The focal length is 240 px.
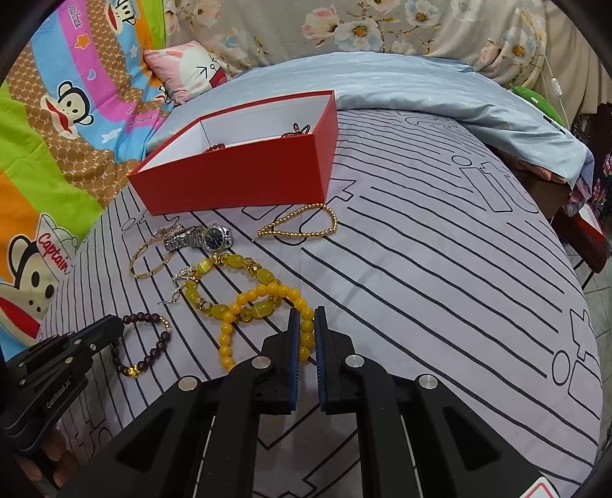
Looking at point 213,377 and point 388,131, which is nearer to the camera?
point 213,377

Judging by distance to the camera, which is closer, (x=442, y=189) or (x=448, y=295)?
(x=448, y=295)

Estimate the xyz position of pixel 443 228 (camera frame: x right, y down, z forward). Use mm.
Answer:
(108, -24, 166)

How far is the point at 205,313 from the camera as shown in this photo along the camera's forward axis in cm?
15.7

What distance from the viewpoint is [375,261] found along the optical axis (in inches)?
6.32

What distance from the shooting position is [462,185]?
0.633 feet

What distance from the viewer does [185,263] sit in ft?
0.64

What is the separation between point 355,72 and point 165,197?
0.64 m

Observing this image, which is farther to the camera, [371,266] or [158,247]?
[158,247]

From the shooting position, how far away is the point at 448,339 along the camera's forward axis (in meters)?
0.12

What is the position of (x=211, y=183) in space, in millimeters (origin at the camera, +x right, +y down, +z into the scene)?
(-90, -70, 202)

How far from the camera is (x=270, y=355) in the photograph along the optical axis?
0.08 metres

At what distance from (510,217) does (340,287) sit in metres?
0.18

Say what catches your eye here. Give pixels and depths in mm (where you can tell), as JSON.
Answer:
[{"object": "red box", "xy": [237, 179], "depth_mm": 196}, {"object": "large yellow bead bracelet", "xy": [229, 283]}, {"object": "orange bead bracelet", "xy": [244, 302]}, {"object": "gold bead chain", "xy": [301, 222]}]

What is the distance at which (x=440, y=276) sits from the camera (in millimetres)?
142

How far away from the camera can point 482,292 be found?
12.7 cm

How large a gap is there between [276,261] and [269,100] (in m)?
0.26

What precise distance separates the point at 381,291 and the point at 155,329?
17.3 cm
